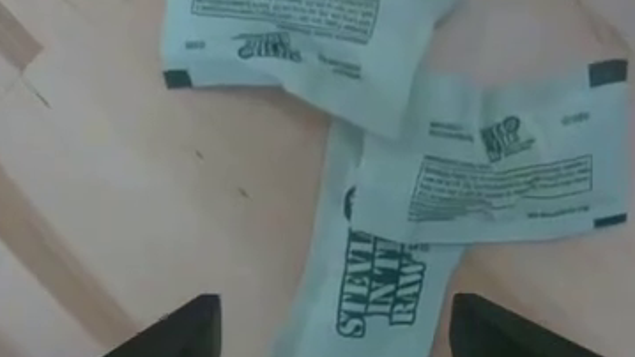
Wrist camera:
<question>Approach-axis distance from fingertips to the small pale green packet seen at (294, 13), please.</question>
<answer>2.7 centimeters.</answer>
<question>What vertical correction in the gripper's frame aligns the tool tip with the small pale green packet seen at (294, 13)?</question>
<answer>Up 5.3 centimeters.</answer>
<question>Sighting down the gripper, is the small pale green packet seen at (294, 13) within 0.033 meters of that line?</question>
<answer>Nope.</answer>
